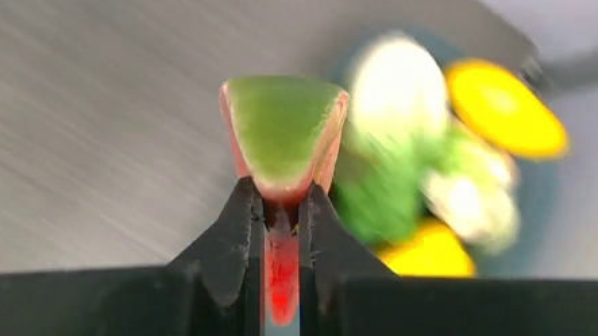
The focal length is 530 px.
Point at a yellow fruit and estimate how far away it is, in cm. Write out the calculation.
Position in the image: (490, 99)
Edges: (455, 64), (549, 158)
Size in pixels = √((549 − 455)² + (158 − 64)²) = 133 px
Physical size ≈ 12.3 cm
Distance = focal length × physical size ÷ size in pixels = 530 × 12.3 ÷ 133 = 49.0 cm
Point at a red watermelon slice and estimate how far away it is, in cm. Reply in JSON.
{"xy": [284, 119], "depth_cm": 15.5}
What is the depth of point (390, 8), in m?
0.574
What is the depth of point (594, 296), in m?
0.034
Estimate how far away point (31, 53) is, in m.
0.465
